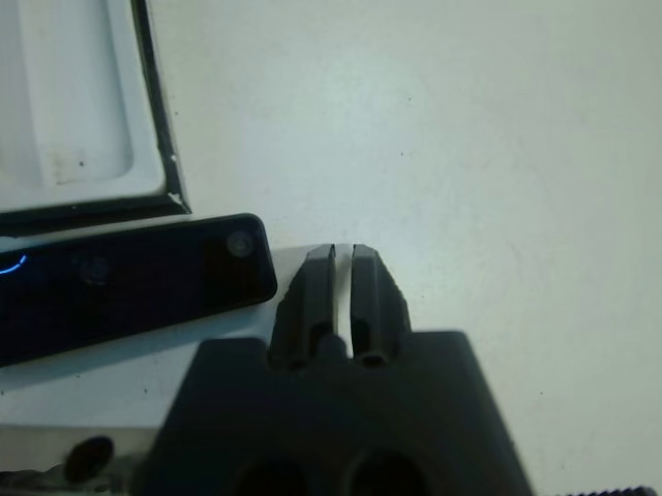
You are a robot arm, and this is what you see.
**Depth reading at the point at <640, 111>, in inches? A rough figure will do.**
Approx. 7 in

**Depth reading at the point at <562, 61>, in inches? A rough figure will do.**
Approx. 6 in

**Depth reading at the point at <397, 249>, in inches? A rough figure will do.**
Approx. 5 in

